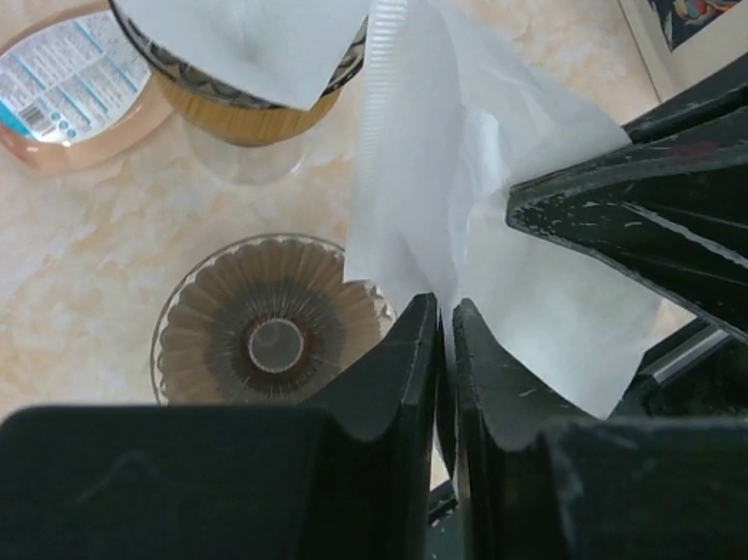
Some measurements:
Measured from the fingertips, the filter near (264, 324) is 0.161 meters away.
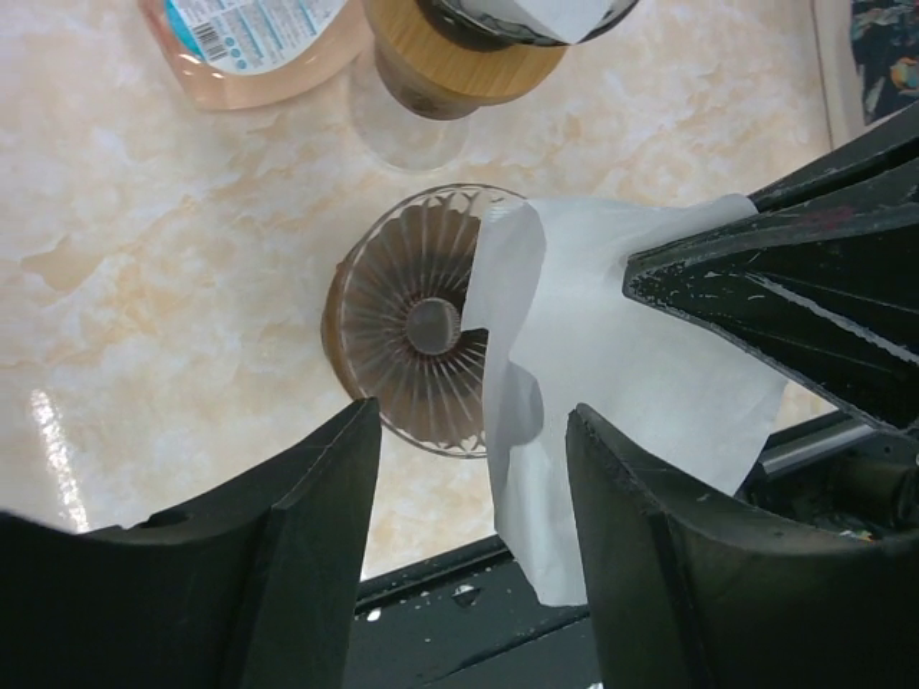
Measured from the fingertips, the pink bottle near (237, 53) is 0.273 meters away.
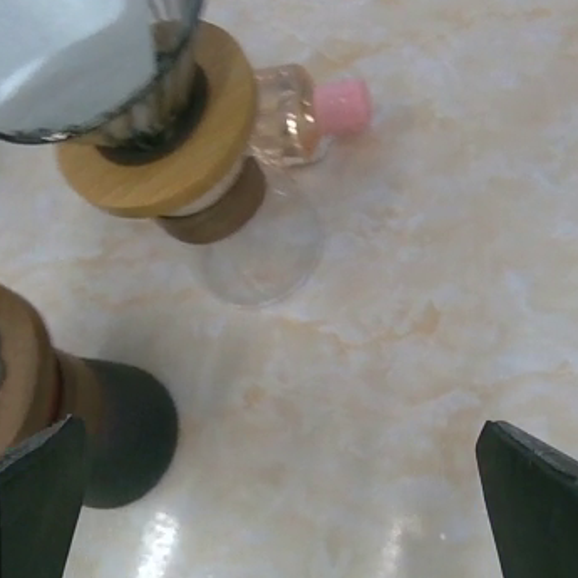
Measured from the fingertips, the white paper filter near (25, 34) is 0.159 meters away.
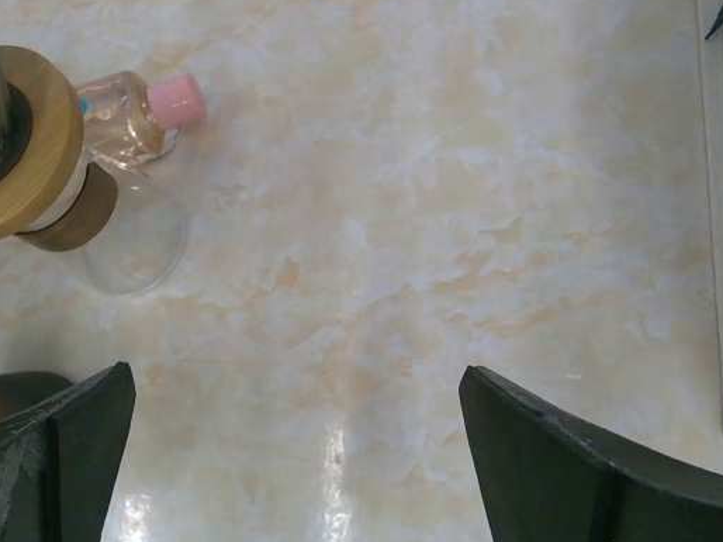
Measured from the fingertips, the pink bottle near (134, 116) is 0.288 meters away.
